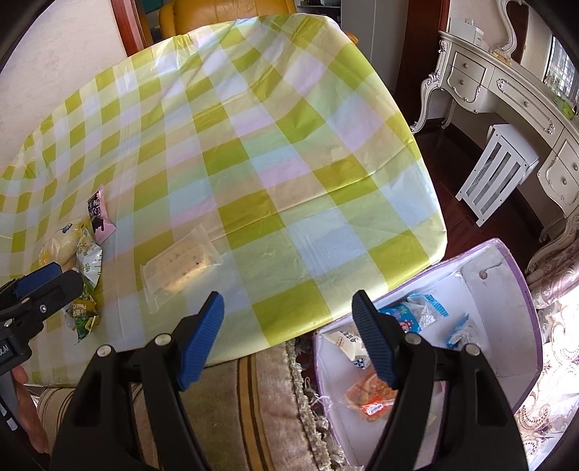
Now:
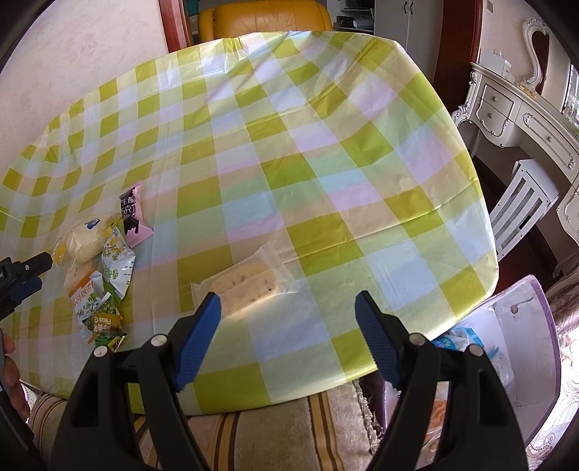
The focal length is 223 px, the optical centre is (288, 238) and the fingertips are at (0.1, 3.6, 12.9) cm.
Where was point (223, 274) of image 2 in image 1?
[162, 254]
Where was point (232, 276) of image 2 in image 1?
[169, 255]
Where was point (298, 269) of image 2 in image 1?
[225, 243]
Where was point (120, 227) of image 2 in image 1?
[89, 227]
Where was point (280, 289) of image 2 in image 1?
[206, 262]
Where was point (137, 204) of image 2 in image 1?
[101, 205]
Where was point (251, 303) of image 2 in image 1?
[183, 276]
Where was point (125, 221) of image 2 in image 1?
[93, 221]
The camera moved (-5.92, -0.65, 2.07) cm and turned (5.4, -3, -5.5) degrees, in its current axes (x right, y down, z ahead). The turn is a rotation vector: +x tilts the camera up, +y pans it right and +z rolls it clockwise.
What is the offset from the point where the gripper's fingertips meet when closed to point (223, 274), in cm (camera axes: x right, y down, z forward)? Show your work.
Match in image 1: (162, 254)
Lens distortion: too large to triangulate
Depth by eye ≈ 17.0 cm
Right of the camera ≈ -5.2 cm
Down from the camera ≈ 2.8 cm
Offset = (right, down, depth) - fingertips = (-5.2, 2.8, 17.0) - (0.1, 3.6, 12.9) = (-5.3, -0.8, 4.1) cm
Would the fingertips close on that exact spot? no
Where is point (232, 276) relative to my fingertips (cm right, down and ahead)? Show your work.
Match in image 1: (169, 255)
Lens distortion: too large to triangulate
Depth by eye ≈ 16.9 cm
Right of the camera ≈ -4.4 cm
Down from the camera ≈ 2.9 cm
Offset = (right, down, depth) - fingertips = (-4.4, 2.9, 16.9) - (0.1, 3.6, 12.9) = (-4.5, -0.7, 4.0) cm
Would the fingertips close on that exact spot? no
